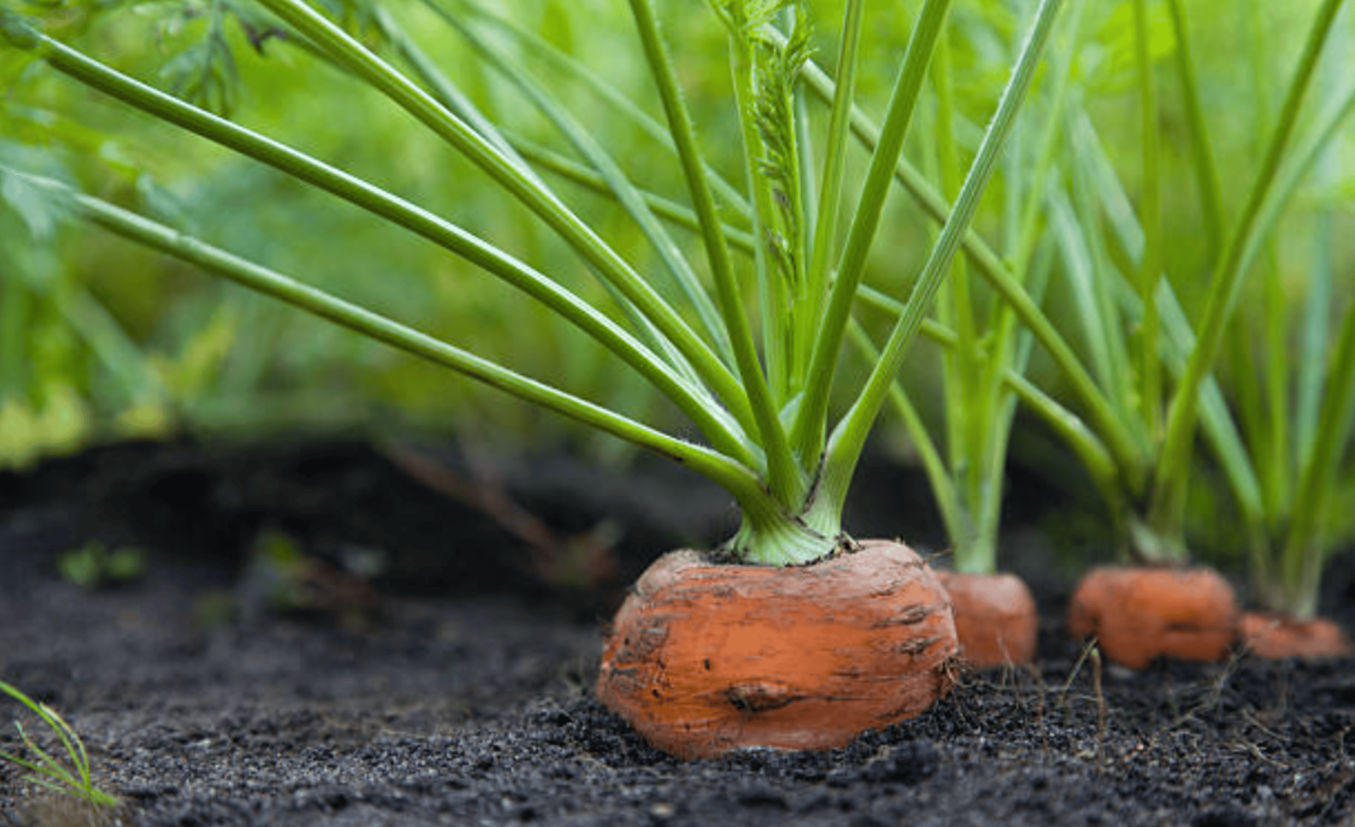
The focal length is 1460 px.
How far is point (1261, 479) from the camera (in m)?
0.28
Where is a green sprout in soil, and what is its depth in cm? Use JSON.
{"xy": [102, 564], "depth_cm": 34.9}
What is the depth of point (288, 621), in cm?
32.9
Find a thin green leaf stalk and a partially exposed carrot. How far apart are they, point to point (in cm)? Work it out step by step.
Thin green leaf stalk: at (420, 344), depth ≈ 17.6 cm
Partially exposed carrot: at (777, 649), depth ≈ 18.6 cm
Gap in the image plane ≈ 5.8 cm
Depth gap = 18.6 - 17.6 = 1.0 cm
Straight-line distance = sqrt(gap in the image plane^2 + depth gap^2) = sqrt(5.8^2 + 1.0^2) = 5.9 cm
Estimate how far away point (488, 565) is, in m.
0.36
